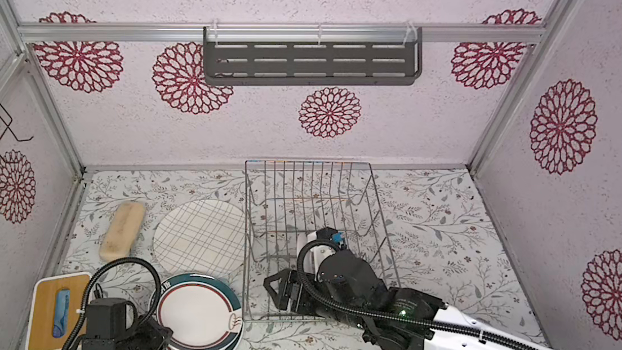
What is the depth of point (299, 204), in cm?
115.2
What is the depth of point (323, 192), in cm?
117.6
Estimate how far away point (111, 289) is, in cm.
99.0
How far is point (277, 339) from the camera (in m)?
0.914
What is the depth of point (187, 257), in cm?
103.8
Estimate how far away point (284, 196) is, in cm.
114.4
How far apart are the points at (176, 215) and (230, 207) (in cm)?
14.6
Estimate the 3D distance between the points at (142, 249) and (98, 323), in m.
0.428
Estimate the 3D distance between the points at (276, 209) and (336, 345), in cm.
37.9
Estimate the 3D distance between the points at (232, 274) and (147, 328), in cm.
30.0
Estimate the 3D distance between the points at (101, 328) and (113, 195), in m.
0.601
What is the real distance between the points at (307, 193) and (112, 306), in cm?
67.0
